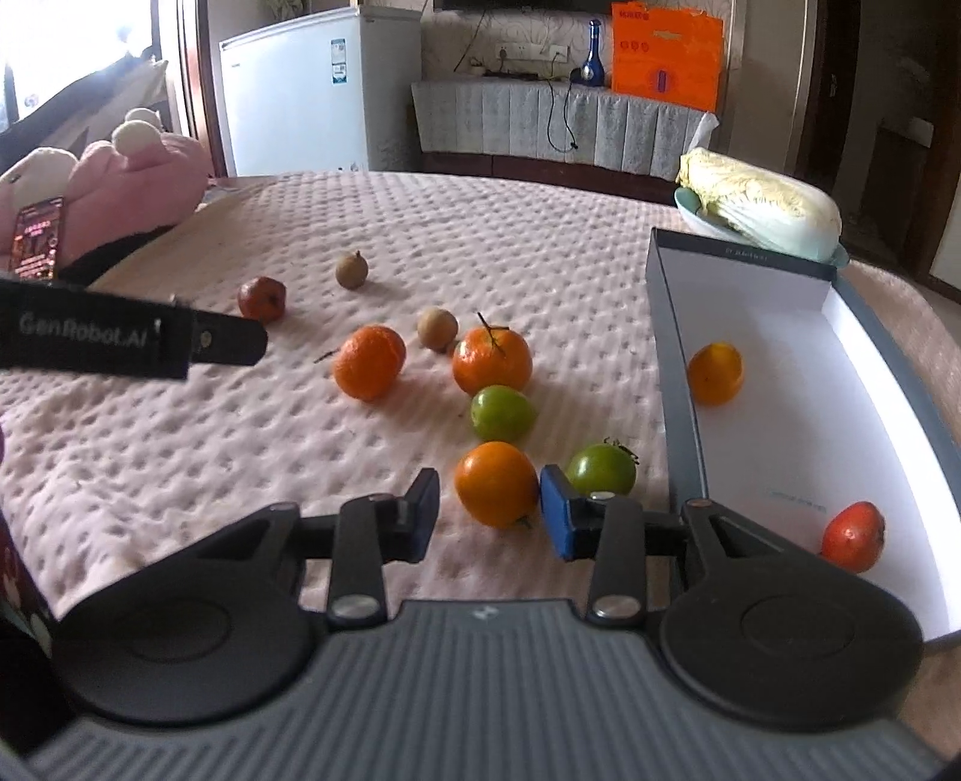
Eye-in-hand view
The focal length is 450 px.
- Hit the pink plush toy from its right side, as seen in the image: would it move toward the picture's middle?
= no
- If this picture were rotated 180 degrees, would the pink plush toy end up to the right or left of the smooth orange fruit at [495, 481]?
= right
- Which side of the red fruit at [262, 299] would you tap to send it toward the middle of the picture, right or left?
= left
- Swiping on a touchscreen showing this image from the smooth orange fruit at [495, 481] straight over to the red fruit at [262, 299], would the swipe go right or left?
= left
